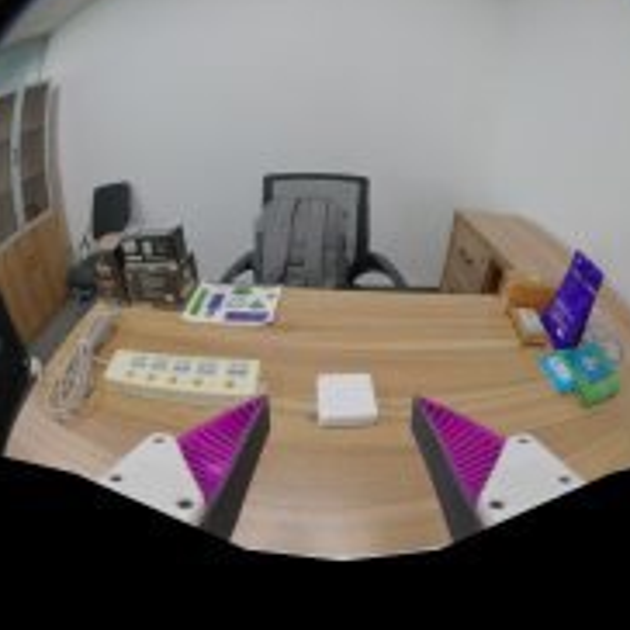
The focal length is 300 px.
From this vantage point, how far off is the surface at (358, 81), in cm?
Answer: 119.7 cm
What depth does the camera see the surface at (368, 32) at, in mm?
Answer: 1012 mm
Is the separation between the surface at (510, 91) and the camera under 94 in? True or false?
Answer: true
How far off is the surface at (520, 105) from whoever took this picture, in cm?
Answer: 104.5 cm
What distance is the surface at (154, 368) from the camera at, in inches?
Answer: 16.5 in
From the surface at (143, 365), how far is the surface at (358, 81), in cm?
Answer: 156.1 cm
